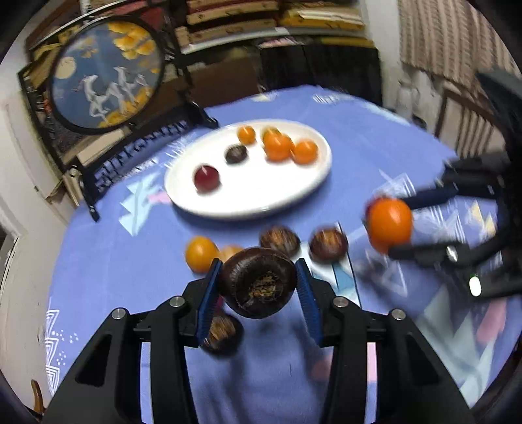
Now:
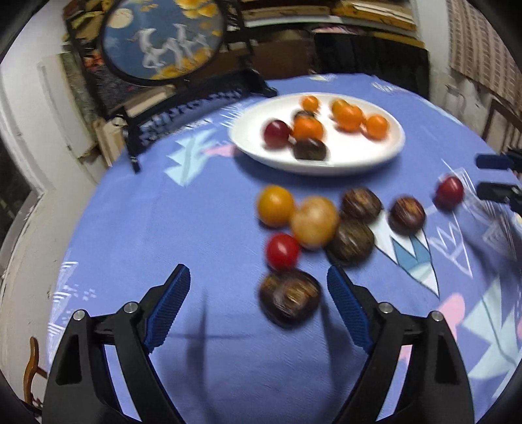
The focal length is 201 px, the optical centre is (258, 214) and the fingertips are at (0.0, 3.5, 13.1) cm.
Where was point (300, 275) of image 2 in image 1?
[220, 317]
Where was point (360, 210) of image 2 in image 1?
[275, 251]
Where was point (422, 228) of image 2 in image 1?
[346, 254]
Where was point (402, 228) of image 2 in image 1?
[321, 259]
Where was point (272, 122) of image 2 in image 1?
[201, 168]
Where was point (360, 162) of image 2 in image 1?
[280, 202]
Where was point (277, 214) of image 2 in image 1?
[201, 263]
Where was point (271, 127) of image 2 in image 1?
[200, 173]
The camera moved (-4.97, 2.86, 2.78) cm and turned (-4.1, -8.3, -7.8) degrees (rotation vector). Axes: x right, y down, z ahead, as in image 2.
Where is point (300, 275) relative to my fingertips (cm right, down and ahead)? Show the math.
In image 1: (220, 317)
Lens distortion: too large to triangulate
Depth ≈ 13.2 cm
Right of the camera ≈ 3.0 cm
Down from the camera ≈ 4.2 cm
Offset = (right, down, depth) − fingertips = (3.0, 4.2, 13.2) − (0.0, 3.5, 13.1) = (3.0, 0.7, 0.1) cm
Between the fingers? maybe
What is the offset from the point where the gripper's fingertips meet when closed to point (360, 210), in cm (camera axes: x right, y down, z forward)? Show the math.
In image 1: (275, 251)
Lens distortion: too large to triangulate
Depth ≈ 16.0 cm
Right of the camera ≈ 9.0 cm
Down from the camera ≈ -0.3 cm
Offset = (right, down, depth) − fingertips = (9.0, -0.3, 16.0) − (0.0, 3.5, 13.1) = (9.0, -3.8, 2.9) cm
Between the fingers? no
